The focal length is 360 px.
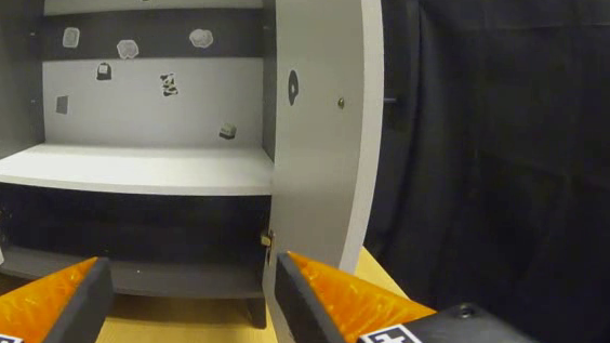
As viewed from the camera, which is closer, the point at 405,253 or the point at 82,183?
the point at 82,183

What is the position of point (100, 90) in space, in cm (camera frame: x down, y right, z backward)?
(-18.6, -42.4, -60.9)

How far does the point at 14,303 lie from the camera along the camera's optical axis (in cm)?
8.1

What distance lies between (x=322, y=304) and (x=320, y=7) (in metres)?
0.244

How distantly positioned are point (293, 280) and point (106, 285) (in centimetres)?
8.2

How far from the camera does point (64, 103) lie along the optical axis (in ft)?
1.943

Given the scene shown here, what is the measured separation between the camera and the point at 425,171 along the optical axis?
3.596ft

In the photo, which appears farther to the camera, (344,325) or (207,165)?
(207,165)

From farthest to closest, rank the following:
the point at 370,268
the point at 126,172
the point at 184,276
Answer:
1. the point at 370,268
2. the point at 184,276
3. the point at 126,172

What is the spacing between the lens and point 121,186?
42.1 centimetres

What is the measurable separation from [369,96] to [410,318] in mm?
149

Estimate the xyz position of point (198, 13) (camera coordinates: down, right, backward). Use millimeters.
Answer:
(-369, -206, -618)

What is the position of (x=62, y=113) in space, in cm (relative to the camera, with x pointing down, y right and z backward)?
(-12.9, -51.7, -59.8)

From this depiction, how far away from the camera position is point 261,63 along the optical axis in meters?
0.688

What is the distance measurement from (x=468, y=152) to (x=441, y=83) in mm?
250

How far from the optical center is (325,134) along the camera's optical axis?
27.5cm

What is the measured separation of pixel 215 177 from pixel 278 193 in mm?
113

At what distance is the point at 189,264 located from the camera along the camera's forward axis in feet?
1.857

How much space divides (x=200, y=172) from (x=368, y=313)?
44.3 cm

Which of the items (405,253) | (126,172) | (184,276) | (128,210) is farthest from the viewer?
(405,253)

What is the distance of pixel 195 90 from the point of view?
0.668 m

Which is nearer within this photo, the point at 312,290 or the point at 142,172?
the point at 312,290

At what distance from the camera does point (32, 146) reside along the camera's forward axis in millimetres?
540
